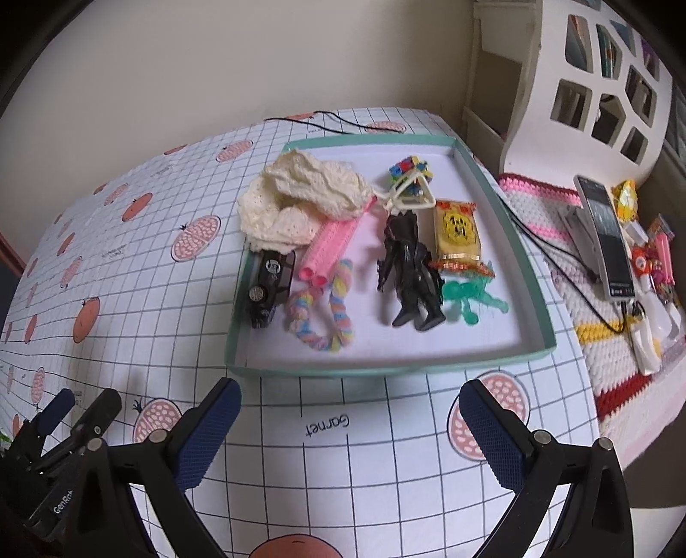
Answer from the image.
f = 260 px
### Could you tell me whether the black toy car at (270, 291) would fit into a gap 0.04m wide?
yep

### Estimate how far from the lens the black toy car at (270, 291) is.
Looks like 17.9cm.

